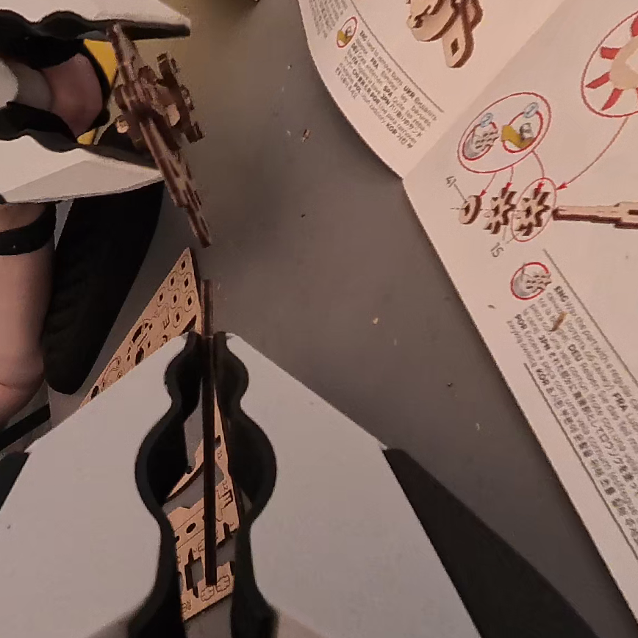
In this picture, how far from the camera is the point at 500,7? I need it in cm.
16.8 cm.
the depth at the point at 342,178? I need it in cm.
21.3 cm.
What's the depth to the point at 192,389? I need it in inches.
4.8 in.
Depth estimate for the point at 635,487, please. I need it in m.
0.119 m.
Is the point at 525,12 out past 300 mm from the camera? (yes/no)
No.
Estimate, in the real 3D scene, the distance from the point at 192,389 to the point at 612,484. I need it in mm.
83 mm.
